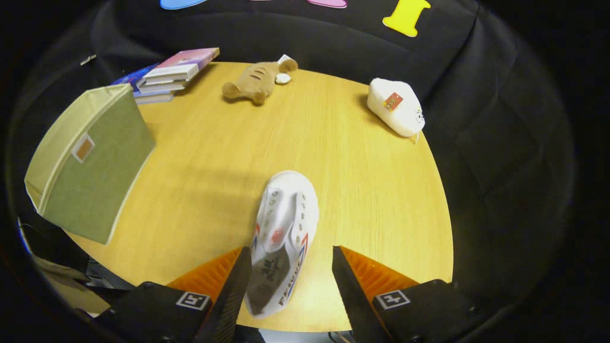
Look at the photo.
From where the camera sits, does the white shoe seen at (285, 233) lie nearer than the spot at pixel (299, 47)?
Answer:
yes
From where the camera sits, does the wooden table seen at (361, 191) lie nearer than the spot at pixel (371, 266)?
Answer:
no
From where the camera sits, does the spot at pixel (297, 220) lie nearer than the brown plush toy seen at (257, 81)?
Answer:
yes
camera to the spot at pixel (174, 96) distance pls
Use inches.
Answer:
17.1in
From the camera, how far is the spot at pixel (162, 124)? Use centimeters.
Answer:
36.4cm
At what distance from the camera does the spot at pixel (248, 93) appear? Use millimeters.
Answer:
419mm
